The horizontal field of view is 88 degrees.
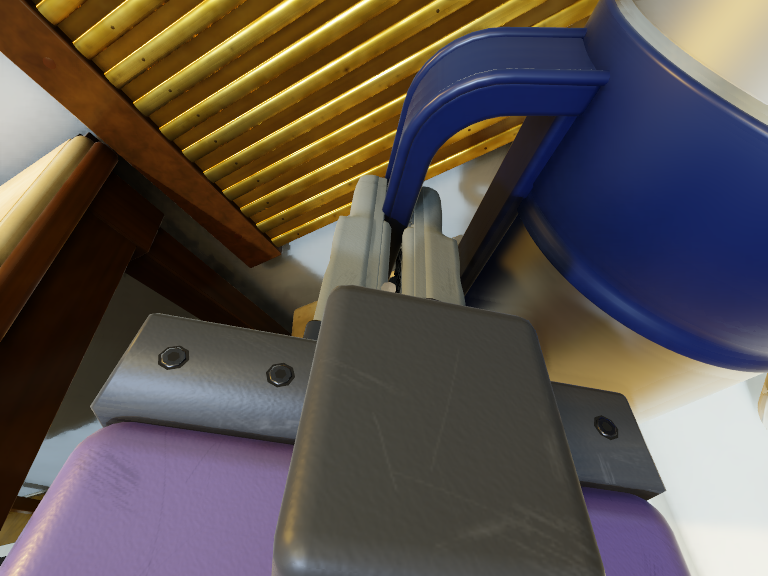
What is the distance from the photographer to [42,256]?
0.973ft

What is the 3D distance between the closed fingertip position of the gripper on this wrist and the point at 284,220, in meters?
0.344

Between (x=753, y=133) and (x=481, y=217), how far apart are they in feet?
0.267

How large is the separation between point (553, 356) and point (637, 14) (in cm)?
9.4

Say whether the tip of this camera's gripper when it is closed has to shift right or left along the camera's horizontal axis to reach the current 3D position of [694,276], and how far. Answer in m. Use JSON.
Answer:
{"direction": "right", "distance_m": 0.065}

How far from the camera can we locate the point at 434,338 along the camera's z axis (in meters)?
0.053

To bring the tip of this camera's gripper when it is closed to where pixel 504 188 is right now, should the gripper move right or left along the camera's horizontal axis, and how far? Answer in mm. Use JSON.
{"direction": "right", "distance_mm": 35}

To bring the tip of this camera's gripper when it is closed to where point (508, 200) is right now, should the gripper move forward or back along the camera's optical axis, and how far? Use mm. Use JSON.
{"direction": "back", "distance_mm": 32}

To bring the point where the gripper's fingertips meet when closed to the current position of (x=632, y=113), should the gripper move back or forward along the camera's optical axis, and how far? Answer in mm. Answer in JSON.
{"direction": "back", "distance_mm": 70}

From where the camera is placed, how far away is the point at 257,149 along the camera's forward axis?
0.402 m

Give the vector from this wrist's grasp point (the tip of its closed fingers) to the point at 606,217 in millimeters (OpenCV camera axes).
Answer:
(50, 13, -59)

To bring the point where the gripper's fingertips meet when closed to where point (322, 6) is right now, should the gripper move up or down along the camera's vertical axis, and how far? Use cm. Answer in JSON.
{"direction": "up", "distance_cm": 19.4}

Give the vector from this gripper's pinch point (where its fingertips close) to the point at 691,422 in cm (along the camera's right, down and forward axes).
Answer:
(21.2, 12.4, 12.3)

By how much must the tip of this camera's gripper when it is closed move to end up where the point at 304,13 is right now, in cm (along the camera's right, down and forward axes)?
(-6.7, -19.0, 16.3)

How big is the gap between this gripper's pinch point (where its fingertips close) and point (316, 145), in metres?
0.283

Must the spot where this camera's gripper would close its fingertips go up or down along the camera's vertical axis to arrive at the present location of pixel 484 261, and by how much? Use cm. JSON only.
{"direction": "down", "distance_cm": 2.0}

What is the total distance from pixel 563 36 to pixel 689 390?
0.108m

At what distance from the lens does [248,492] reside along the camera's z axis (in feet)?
0.178

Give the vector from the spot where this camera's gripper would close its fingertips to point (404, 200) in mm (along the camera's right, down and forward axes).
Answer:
(3, 2, -31)

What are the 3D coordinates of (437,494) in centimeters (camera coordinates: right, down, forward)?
(0.5, 2.0, 3.9)
